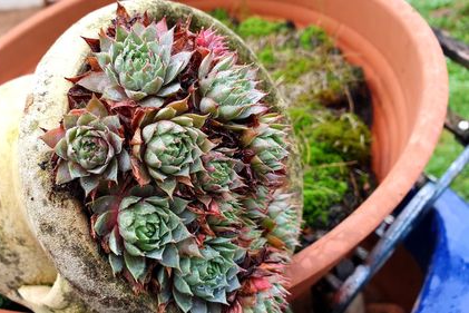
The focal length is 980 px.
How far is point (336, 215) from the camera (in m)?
0.64
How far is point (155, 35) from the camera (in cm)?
49.5
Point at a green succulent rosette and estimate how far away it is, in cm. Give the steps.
Position in the image: (137, 65)
Edge pixels: (78, 84), (191, 51)
Apparent size = √((191 - 78)² + (84 - 51)²) = 118 px
True size ≈ 5.8 cm
Depth = focal length × true size / apparent size = 980 × 5.8 / 118 = 48.2 cm
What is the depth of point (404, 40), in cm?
63.3
